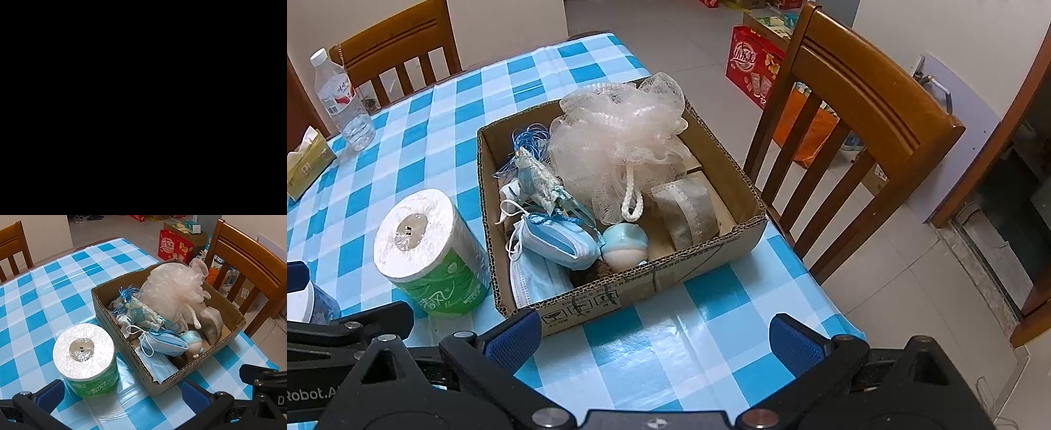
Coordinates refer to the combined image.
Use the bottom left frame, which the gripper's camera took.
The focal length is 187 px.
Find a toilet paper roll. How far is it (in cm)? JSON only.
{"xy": [86, 356], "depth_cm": 27.5}
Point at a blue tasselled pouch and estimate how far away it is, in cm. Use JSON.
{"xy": [143, 315], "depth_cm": 34.6}
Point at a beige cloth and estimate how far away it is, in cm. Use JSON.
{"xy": [213, 324], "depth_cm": 35.6}
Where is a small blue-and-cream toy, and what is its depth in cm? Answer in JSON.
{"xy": [194, 341], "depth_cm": 33.7}
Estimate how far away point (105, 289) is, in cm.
41.2
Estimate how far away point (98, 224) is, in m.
2.72
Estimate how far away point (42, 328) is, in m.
0.44
